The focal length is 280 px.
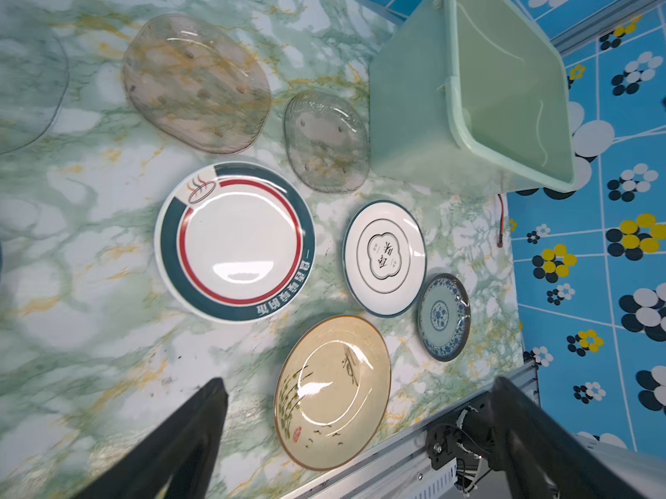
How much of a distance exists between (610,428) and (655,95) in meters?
0.677

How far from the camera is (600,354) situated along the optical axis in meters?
0.606

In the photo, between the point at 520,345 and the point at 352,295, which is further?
the point at 520,345

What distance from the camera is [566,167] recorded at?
47.9 centimetres

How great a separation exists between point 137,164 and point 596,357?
92.5cm

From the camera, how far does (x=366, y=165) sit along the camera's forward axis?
462 mm

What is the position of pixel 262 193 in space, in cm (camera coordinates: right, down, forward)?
(-9.2, -7.2, 37.6)

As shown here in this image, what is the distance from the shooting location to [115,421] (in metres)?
0.294

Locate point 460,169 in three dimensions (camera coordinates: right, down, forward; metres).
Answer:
(0.189, -0.112, 0.396)

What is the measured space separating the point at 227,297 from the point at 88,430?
15.6cm

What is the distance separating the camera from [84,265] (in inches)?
11.30

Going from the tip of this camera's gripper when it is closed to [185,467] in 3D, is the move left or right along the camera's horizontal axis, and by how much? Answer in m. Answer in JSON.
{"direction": "left", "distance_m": 0.049}

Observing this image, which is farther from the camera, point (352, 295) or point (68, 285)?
point (352, 295)

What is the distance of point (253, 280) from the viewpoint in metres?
0.368

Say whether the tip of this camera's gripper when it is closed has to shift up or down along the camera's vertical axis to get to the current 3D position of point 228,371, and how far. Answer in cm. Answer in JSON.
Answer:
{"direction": "down", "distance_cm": 8.9}

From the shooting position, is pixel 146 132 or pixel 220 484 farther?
pixel 220 484

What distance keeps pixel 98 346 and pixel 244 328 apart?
0.446 ft

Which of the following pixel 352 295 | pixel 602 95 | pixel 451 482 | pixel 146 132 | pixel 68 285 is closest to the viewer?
pixel 68 285

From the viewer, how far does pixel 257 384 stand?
14.42 inches

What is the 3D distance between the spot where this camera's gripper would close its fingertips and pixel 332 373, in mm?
341

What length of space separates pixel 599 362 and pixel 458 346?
0.361 m

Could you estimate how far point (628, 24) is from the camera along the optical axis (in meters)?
0.536

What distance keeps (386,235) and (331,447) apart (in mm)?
310

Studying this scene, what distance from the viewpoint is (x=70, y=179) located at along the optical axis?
28.4 cm

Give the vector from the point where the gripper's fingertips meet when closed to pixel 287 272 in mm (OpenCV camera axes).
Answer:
(-68, -18, 293)

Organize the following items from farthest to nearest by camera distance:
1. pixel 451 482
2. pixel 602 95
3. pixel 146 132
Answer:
pixel 602 95, pixel 451 482, pixel 146 132

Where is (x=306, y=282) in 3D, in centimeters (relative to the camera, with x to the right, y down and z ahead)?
(-3.5, 4.3, 41.1)
